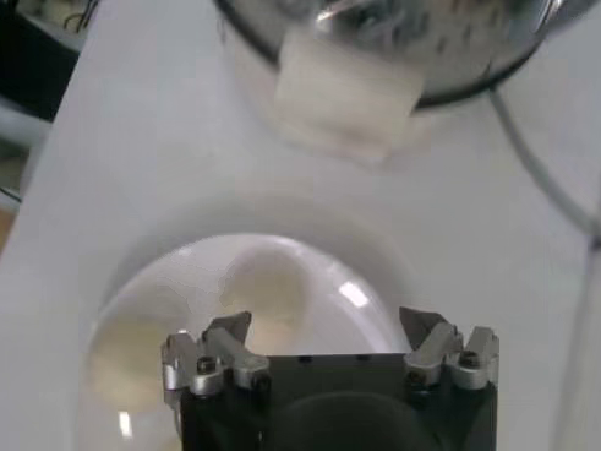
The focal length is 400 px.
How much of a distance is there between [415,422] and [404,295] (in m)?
0.298

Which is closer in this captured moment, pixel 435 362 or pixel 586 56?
pixel 435 362

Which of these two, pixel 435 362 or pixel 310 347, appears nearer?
pixel 435 362

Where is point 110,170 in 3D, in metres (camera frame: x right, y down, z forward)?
(-0.190, -0.054, 0.412)

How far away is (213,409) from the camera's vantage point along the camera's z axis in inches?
5.59

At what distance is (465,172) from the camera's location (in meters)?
0.441

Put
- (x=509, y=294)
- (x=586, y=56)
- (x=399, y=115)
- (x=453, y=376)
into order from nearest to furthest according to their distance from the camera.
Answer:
(x=453, y=376), (x=399, y=115), (x=509, y=294), (x=586, y=56)

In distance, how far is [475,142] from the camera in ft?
1.465

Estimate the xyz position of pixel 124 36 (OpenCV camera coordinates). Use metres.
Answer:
(-0.184, -0.198, 0.430)

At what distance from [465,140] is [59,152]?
42.8 cm

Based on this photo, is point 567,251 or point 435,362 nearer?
point 435,362

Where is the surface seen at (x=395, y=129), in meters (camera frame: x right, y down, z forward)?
(0.057, -0.057, 0.237)

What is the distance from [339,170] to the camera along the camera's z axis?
1.413 feet

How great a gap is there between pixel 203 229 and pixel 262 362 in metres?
0.270

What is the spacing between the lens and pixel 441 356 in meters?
0.164

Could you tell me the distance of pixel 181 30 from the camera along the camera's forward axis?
1.429 ft

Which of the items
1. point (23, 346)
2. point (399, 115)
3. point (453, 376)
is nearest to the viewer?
point (453, 376)

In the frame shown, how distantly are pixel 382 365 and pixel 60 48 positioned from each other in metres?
1.004

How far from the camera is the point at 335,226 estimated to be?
423mm

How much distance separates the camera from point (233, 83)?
0.433 metres

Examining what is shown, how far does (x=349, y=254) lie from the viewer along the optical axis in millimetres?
420

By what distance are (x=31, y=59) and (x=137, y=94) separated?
0.587 meters

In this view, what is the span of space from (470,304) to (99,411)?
0.379 metres
